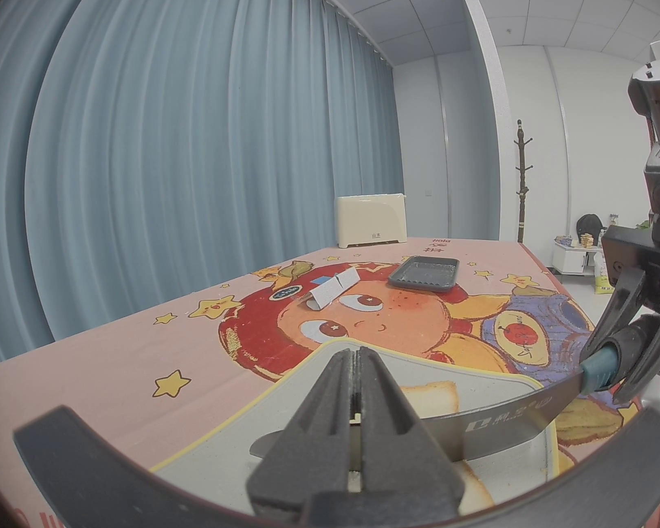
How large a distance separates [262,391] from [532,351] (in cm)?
24.2

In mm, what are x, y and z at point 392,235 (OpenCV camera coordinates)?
(198, -91, 654)

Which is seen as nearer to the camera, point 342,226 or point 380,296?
point 380,296

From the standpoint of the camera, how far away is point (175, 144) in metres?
0.661

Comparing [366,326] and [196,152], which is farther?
[196,152]

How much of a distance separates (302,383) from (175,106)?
1045 millimetres

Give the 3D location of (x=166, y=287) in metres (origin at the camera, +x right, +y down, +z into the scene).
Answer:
(-0.640, 0.103, 0.721)

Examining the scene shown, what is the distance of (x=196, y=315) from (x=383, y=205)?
22.09 inches

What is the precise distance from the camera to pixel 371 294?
31.9cm

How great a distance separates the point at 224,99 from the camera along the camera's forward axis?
2.473 feet

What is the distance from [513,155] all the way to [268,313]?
5.836ft

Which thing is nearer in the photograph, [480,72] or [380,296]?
[380,296]

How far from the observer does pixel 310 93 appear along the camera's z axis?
1.141 metres

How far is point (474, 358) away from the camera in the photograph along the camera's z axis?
0.157 meters

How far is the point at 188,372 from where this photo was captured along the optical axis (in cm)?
17.3

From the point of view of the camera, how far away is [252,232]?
1.033 meters

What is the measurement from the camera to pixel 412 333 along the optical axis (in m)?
0.213

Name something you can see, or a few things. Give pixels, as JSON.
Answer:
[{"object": "knife", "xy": [520, 418]}]
